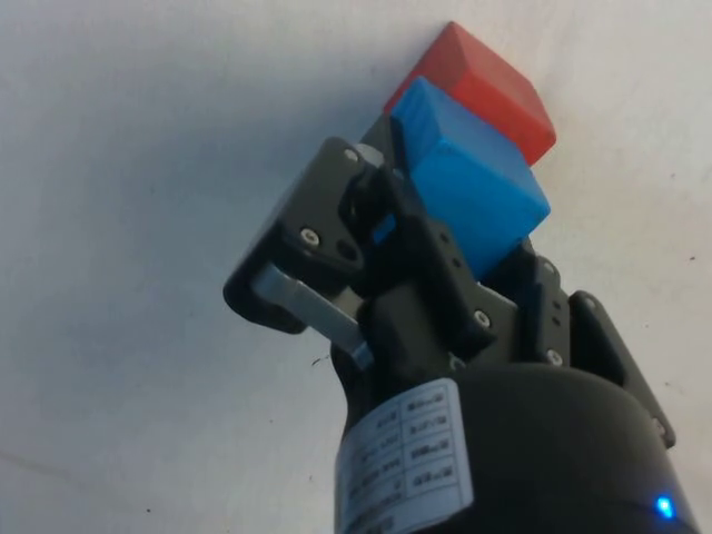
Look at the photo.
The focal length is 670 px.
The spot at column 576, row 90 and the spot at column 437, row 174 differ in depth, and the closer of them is the spot at column 437, row 174.
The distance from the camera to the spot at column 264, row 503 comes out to 52 cm.
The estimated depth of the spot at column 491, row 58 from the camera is 29 cm.
